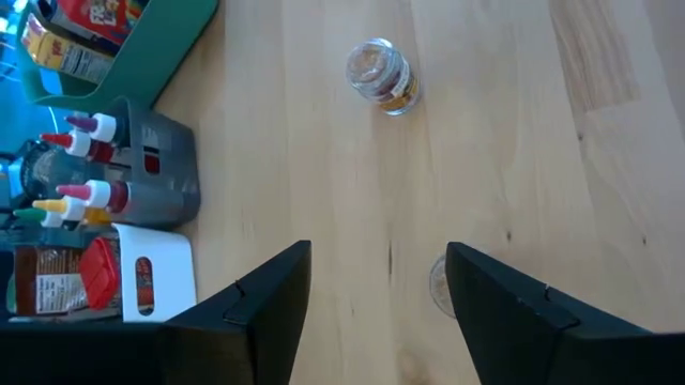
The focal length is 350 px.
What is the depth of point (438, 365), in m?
0.24
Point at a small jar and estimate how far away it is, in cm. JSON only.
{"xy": [381, 76], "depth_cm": 23.8}
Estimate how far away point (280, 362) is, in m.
0.07
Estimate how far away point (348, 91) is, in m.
0.32
